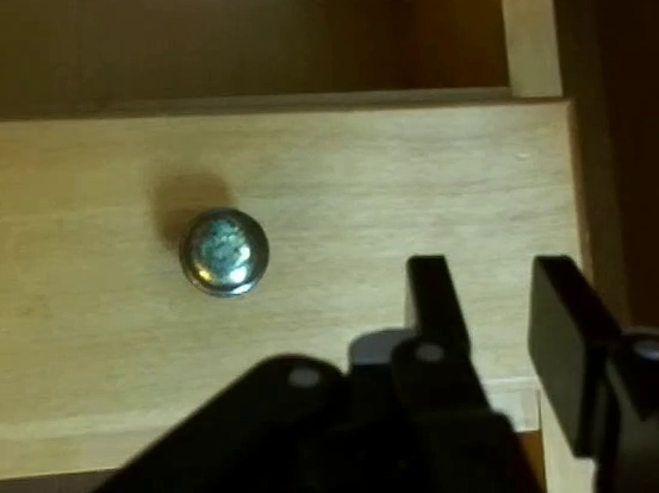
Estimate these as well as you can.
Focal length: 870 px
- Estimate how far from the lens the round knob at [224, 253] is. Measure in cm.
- The round knob at [224, 253] sits about 22.5cm away.
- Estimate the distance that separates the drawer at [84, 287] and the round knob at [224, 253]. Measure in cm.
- My estimate is 4.2cm.
